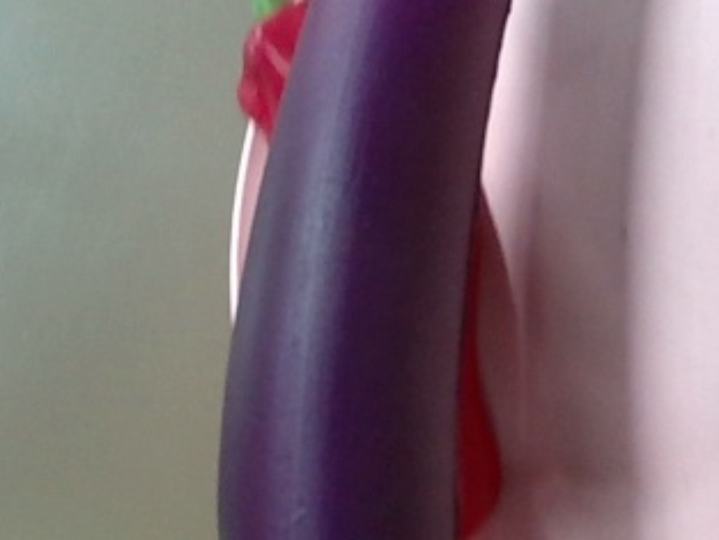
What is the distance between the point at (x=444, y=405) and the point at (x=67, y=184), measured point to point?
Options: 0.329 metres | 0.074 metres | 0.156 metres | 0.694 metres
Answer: 0.329 metres
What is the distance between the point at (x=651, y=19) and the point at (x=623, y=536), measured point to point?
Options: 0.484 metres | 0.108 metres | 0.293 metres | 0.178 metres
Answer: 0.108 metres
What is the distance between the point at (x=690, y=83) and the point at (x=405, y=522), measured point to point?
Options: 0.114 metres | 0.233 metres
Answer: 0.114 metres
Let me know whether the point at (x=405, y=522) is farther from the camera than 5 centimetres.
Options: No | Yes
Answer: Yes
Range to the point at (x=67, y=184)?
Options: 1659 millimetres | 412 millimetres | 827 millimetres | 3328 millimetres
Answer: 412 millimetres
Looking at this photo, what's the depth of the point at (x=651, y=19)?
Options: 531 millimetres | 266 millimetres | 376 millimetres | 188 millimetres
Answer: 188 millimetres
